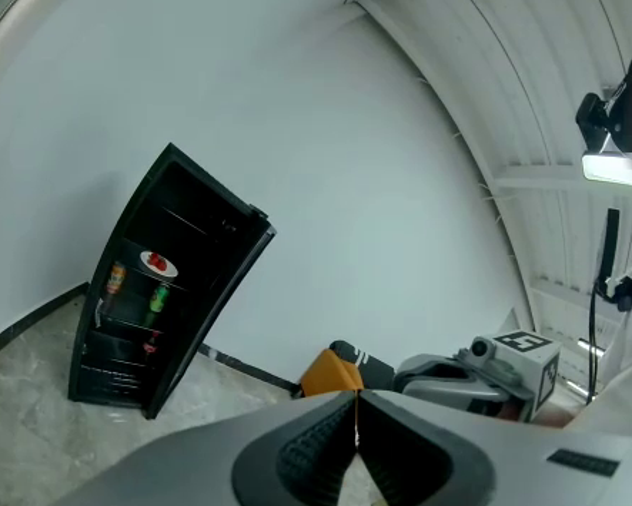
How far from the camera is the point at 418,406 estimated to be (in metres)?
0.069

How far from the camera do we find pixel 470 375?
0.152 metres

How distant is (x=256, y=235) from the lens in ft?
2.575

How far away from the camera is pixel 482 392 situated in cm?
12.1

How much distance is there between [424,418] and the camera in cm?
5.9
